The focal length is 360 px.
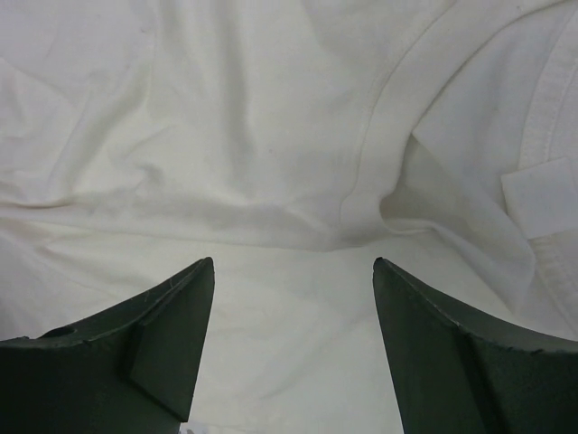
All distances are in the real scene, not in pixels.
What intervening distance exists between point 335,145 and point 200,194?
102mm

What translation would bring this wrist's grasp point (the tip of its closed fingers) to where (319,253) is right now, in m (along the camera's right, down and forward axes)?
(0.015, 0.000, 0.062)

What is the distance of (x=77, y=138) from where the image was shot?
10.97 inches

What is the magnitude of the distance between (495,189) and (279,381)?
0.197 meters

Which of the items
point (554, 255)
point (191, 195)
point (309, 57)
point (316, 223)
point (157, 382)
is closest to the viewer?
point (157, 382)

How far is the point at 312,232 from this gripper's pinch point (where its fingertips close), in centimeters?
6.2

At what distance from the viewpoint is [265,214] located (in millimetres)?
220

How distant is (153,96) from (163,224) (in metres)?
0.091

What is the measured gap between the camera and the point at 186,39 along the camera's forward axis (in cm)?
20.6

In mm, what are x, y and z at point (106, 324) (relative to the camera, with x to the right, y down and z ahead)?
(-42, 23, 78)

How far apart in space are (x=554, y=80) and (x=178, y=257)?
246 millimetres

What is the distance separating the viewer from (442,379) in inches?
3.11

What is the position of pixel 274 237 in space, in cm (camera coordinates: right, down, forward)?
(-1.4, 0.9, 22.2)

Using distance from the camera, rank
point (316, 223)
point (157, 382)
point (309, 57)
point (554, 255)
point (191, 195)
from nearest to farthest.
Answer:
point (157, 382) < point (554, 255) < point (309, 57) < point (316, 223) < point (191, 195)

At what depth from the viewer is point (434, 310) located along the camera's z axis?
0.290 ft

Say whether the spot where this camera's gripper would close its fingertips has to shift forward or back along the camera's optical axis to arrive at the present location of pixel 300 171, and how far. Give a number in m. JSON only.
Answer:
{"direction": "forward", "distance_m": 0.051}

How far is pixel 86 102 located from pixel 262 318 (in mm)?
205

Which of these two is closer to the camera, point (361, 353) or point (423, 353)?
point (423, 353)

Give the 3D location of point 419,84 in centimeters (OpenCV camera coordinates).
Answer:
(5.6, -6.3, 16.0)

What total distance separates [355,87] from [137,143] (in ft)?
0.530

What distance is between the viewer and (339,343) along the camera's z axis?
0.226 m

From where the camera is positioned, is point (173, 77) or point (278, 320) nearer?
point (173, 77)

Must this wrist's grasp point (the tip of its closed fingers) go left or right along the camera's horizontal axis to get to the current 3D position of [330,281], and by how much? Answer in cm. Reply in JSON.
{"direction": "right", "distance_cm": 2.2}

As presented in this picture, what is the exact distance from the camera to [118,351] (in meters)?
0.069

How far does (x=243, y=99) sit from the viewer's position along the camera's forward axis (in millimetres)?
202

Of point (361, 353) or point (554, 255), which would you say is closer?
point (554, 255)

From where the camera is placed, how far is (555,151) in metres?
0.146
